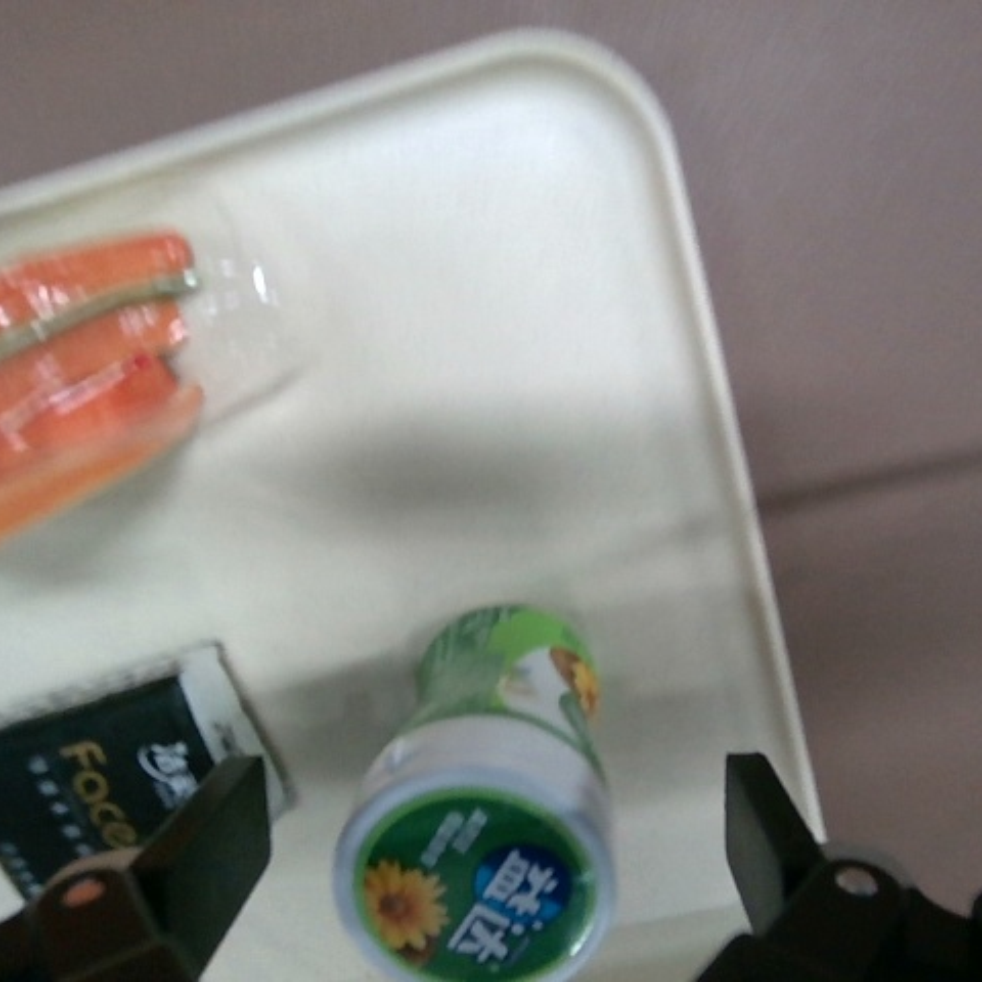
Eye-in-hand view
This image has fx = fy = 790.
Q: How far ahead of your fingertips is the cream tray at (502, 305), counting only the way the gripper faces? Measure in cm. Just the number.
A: 6
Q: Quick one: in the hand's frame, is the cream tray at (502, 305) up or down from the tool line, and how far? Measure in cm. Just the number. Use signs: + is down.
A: -9
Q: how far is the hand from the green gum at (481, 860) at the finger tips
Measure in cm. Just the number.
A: 2
